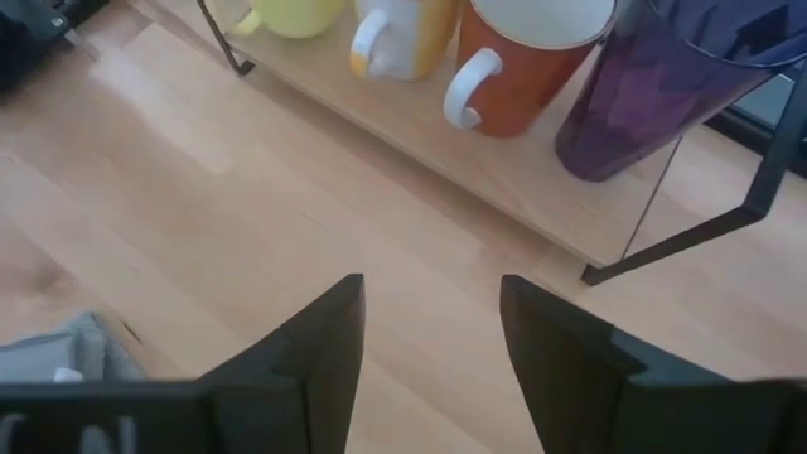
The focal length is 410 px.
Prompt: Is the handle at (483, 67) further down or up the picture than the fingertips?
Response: up

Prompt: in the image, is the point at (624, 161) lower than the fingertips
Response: no

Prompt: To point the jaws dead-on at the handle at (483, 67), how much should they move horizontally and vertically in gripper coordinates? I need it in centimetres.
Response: 4.0 centimetres to the right; 6.0 centimetres up

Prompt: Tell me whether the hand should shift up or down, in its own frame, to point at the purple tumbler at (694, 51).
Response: up

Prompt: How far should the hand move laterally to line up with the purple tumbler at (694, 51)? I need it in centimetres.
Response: 13.9 centimetres to the right

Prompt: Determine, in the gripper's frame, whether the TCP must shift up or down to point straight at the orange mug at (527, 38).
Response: up

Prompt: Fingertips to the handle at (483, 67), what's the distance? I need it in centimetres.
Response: 18.9 centimetres

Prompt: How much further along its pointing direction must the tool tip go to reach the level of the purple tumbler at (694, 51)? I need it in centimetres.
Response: 12.9 centimetres

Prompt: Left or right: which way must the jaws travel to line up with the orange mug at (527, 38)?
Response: right

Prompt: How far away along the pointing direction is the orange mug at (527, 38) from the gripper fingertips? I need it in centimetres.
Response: 16.8 centimetres

